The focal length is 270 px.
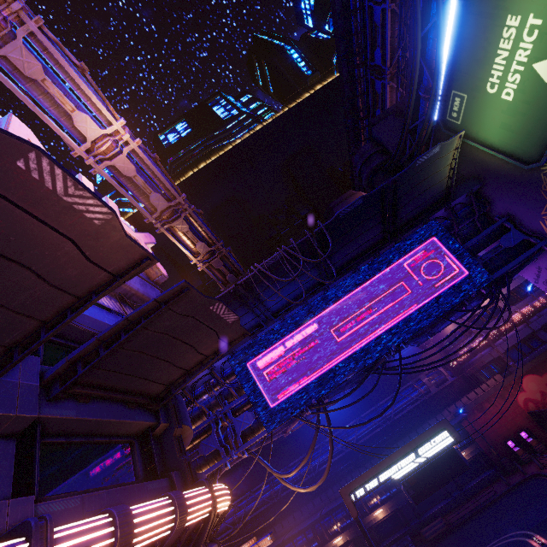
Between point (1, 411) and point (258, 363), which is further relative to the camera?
point (258, 363)

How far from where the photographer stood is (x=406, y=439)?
1183 inches

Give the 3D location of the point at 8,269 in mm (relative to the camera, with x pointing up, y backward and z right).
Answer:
(64, -4562, -4413)

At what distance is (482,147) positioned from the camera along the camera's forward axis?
1373 cm

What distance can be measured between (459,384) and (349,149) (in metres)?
41.8

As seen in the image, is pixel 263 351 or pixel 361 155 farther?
pixel 361 155

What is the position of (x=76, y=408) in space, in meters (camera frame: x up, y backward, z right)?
(-3.45, -7.01, -5.05)

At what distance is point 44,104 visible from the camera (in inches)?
468

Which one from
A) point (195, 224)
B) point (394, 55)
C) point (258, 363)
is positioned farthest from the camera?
point (394, 55)

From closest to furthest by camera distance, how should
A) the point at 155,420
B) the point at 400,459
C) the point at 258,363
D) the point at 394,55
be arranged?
the point at 155,420 → the point at 400,459 → the point at 258,363 → the point at 394,55

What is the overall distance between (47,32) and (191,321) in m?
12.6

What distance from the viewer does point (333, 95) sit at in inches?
2916

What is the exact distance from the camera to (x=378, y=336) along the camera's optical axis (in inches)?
565

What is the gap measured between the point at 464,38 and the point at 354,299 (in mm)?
12509

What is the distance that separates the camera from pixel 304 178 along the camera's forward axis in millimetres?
75750

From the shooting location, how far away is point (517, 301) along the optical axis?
3369 centimetres

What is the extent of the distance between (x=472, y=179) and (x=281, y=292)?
13.1 meters

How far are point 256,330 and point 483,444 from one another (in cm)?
2895

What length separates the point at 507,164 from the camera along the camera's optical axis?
1398cm

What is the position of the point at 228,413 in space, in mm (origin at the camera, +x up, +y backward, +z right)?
(-7800, -15266, -2505)

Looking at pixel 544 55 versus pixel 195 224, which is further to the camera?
pixel 195 224

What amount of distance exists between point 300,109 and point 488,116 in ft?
242

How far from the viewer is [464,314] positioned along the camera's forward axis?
16156mm
